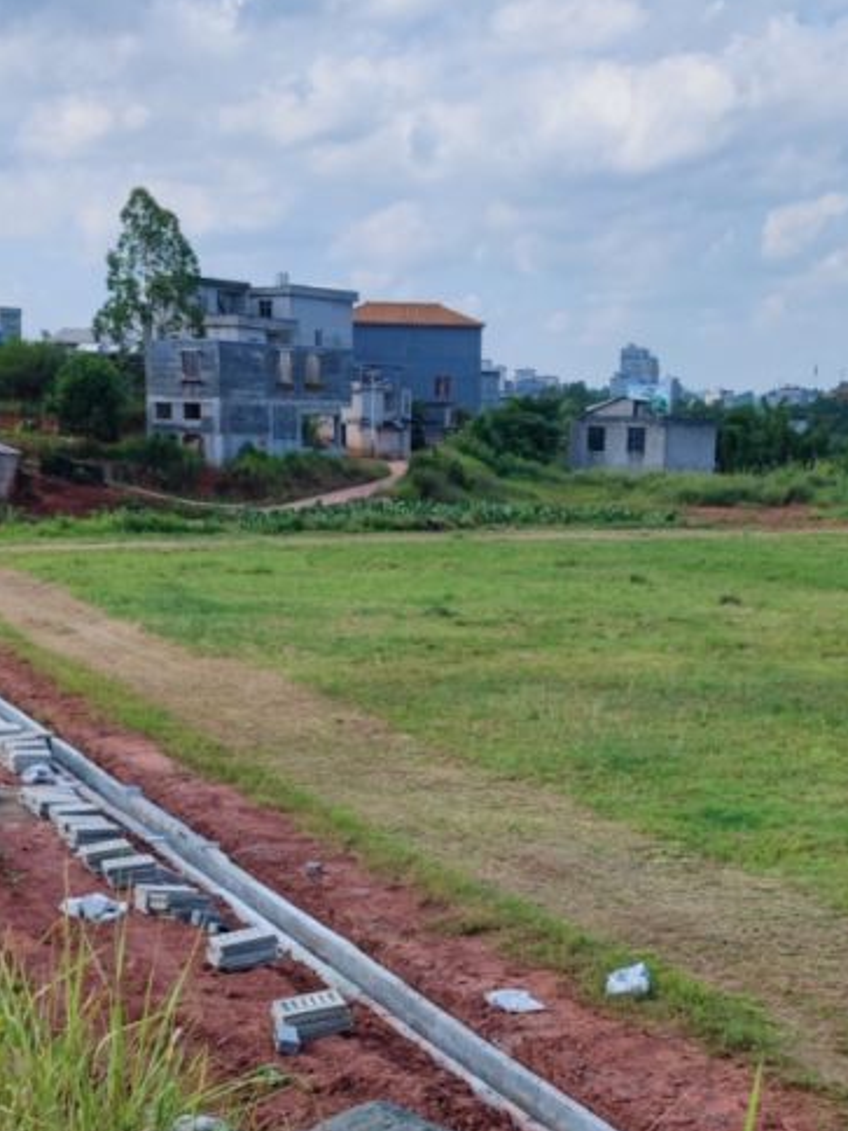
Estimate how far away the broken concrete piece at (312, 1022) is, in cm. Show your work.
Endpoints: (272, 1030), (353, 1011)
True size ≈ 32.3 cm
Size in pixels = √((353 - 272)² + (1030 - 1011)²) = 83 px
Focal length ≈ 1520 px
Depth = focal length · true size / size in pixels = 1520 · 32.3 / 83 = 591.5 cm
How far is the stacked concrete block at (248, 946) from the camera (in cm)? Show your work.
Endpoints: (205, 957), (279, 941)
True size ≈ 33.6 cm
Size in pixels = √((279 - 205)² + (957 - 941)²) = 76 px
Depth = focal length · true size / size in pixels = 1520 · 33.6 / 76 = 672.0 cm
